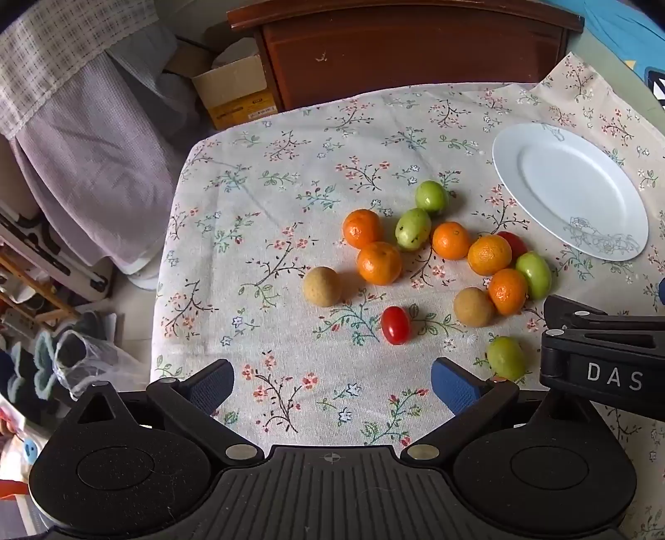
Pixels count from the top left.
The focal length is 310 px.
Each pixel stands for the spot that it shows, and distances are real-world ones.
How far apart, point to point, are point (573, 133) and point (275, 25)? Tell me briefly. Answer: ~41.5 cm
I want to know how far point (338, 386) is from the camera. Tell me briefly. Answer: Maybe 19.8 cm.
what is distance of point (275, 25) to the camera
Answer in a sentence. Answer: I'd say 26.5 cm.
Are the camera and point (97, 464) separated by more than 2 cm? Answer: yes
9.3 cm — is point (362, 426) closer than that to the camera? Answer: no
